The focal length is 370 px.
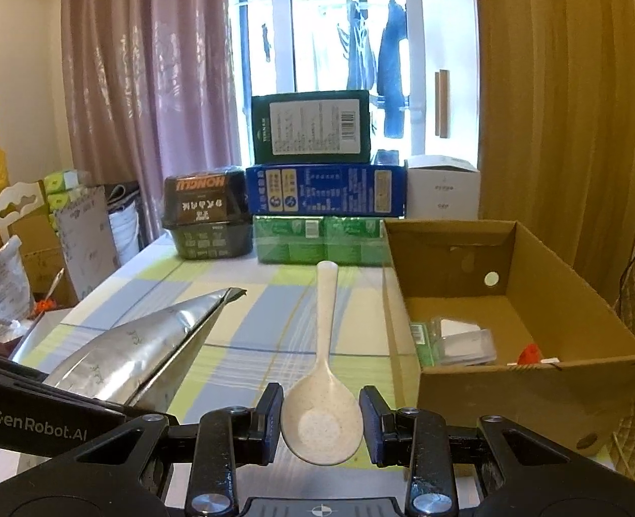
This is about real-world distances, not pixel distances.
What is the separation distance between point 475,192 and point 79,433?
2.155 feet

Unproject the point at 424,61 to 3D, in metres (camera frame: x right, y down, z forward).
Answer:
(0.462, -0.877, 1.464)

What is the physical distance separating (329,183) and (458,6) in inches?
25.07

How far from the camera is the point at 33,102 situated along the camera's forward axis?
151.8 centimetres

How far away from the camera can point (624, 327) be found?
259 millimetres

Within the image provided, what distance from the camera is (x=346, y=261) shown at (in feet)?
2.26

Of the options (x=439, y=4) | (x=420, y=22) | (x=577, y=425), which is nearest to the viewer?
(x=577, y=425)

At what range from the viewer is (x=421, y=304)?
1.837ft

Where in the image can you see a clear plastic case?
(466,346)

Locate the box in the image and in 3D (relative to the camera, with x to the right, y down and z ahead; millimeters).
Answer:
(550, 373), at (170, 79, 228)

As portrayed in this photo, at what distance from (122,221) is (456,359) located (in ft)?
5.26

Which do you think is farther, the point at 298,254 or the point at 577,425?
the point at 298,254

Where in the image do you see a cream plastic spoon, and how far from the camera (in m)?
(322, 409), 0.132 m

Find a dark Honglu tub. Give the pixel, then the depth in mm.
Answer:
[206, 216], 706 mm

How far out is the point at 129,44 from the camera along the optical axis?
1464 mm

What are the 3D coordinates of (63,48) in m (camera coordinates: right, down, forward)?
(-1.351, -1.182, 1.473)

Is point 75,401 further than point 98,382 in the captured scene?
No

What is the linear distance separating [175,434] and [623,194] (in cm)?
105.9

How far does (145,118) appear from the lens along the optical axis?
1.58 meters

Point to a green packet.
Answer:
[423, 343]

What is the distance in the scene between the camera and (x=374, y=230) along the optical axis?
0.66 meters

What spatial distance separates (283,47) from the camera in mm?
1620
